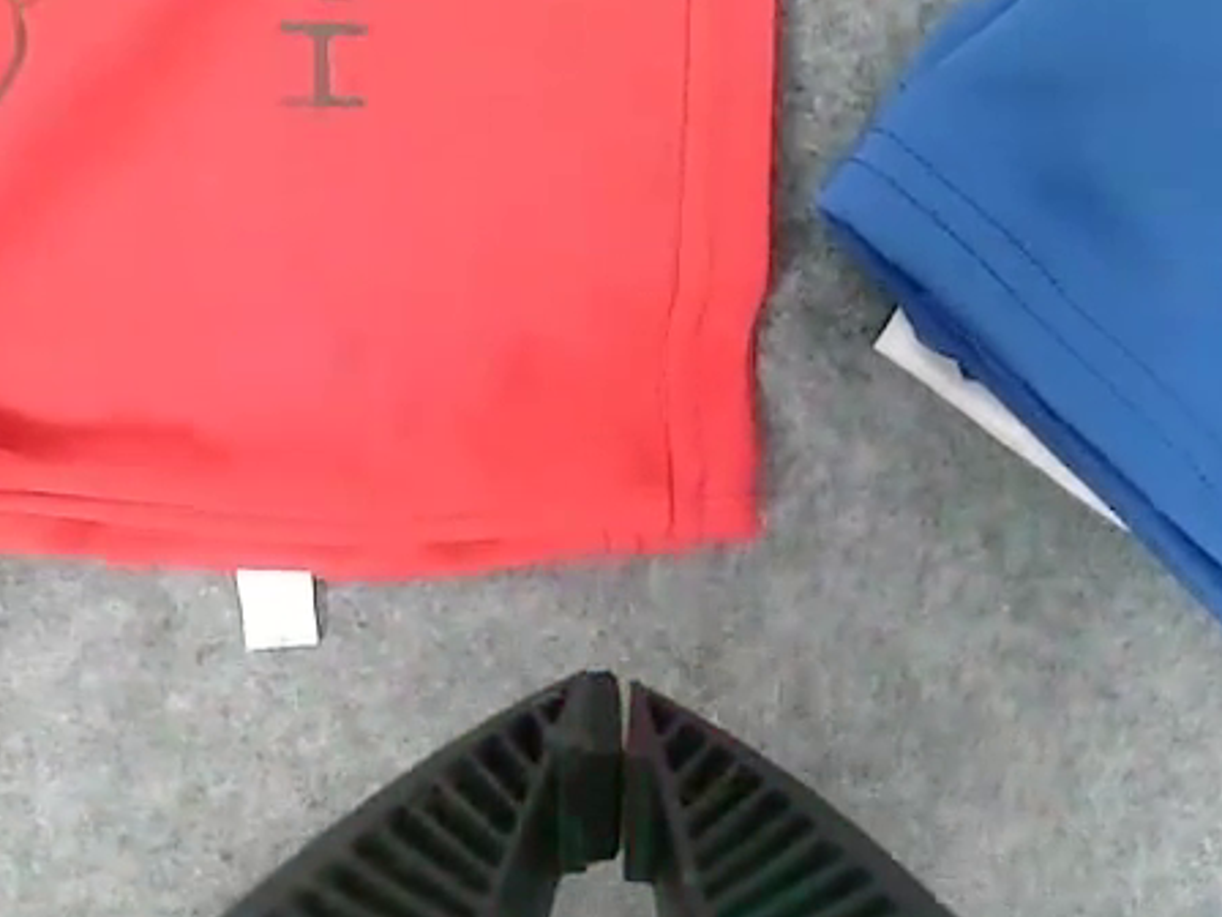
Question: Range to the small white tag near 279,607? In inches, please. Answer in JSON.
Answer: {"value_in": 10}

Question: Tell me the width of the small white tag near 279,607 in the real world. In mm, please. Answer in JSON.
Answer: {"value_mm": 16}

